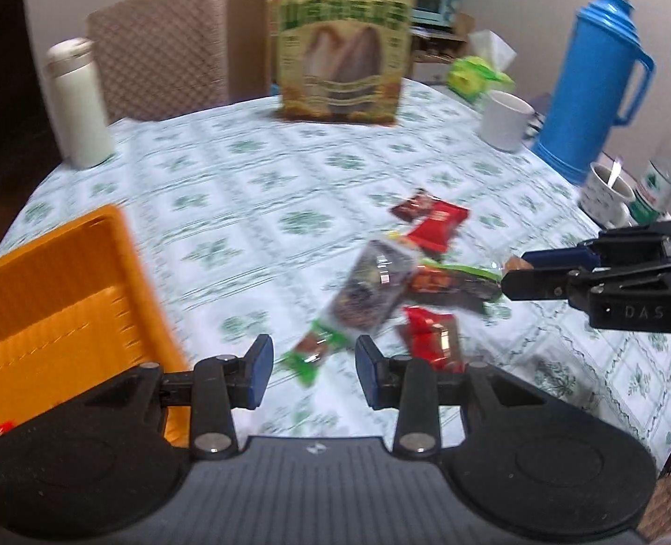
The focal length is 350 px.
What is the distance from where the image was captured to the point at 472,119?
1.950 ft

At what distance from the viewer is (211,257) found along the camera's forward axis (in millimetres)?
306

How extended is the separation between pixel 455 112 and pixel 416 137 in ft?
0.58

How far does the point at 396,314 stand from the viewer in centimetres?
28.7

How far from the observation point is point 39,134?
1.84 metres

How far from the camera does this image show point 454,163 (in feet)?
1.53

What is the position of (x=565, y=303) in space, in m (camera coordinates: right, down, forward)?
(0.245, 0.036, 0.312)

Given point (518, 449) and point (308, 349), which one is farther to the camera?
point (308, 349)

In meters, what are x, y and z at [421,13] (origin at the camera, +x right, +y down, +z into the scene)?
(0.354, -1.002, 1.061)

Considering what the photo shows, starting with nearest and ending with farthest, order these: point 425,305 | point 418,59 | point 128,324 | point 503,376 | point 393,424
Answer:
point 503,376
point 393,424
point 128,324
point 425,305
point 418,59

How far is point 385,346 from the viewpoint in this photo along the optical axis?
267mm

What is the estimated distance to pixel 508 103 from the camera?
0.51 meters

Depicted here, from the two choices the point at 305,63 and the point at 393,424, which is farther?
the point at 305,63

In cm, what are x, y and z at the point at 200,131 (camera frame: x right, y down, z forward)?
(-20.0, -20.9, 46.3)

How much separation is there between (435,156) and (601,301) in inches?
15.46

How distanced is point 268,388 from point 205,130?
0.40 meters

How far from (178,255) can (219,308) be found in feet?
0.25

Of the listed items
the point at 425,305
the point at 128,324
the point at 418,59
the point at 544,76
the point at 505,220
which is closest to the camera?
the point at 128,324

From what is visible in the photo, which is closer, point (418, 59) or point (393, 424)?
point (393, 424)

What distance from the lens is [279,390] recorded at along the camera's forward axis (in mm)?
234

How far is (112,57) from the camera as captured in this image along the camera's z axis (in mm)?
727

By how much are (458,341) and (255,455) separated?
21.9 cm

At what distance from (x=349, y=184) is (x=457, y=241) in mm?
141
